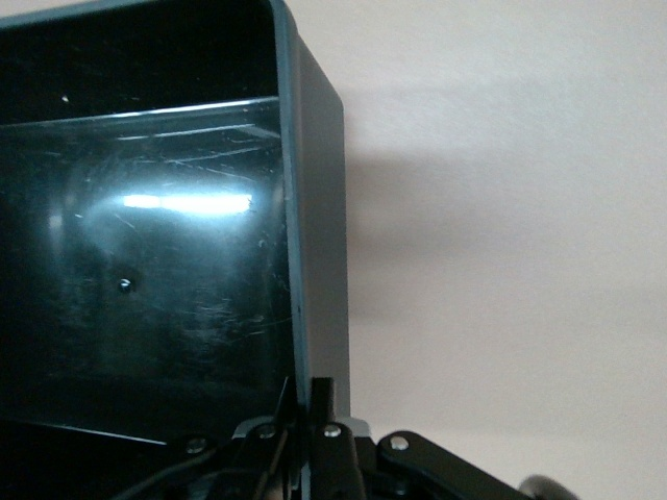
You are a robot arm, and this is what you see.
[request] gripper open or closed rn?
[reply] nearly closed, jaws on the rim
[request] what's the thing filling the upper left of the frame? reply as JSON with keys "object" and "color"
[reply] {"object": "open bin or tray", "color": "dark grey/black"}
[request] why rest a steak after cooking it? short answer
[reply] so the juices redistribute
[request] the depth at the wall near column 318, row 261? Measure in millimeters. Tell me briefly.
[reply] 153 millimeters from the camera.
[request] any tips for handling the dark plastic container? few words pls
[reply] grip the rim firmly, keep it level
